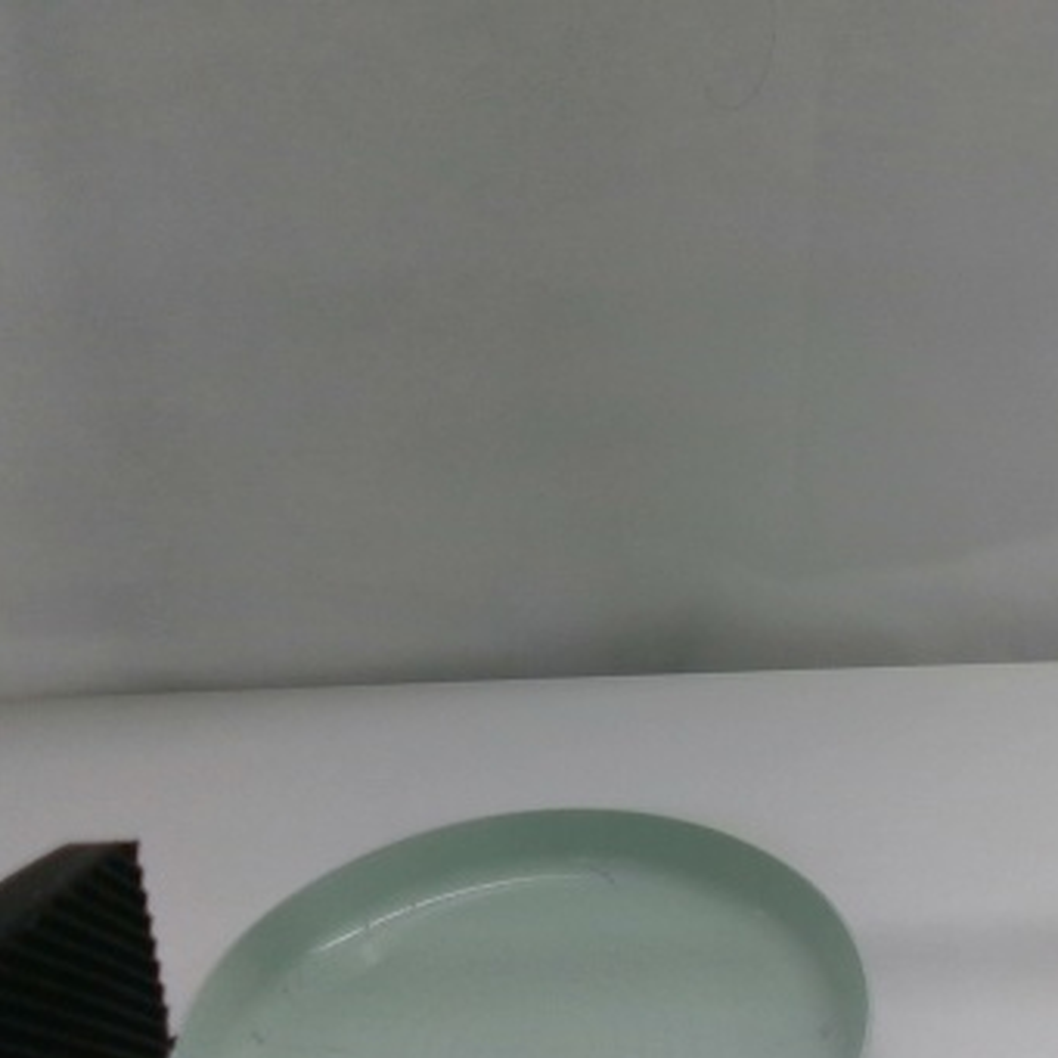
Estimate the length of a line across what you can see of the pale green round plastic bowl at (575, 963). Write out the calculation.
Actual size: about 18.4 cm
Edges: (221, 963), (860, 963)
Apparent size = 860 - 221 = 639 px
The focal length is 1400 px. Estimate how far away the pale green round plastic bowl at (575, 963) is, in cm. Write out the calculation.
Distance = focal length * actual size / apparent size = 1400 * 18.4 / 639 = 40.3 cm
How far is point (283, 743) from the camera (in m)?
0.56
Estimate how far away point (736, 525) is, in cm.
60.5
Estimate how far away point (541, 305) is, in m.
0.56
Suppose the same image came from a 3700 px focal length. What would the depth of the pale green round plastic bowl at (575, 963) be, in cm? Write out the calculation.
Distance = focal length * actual size / apparent size = 3700 * 18.4 / 639 = 106.5 cm
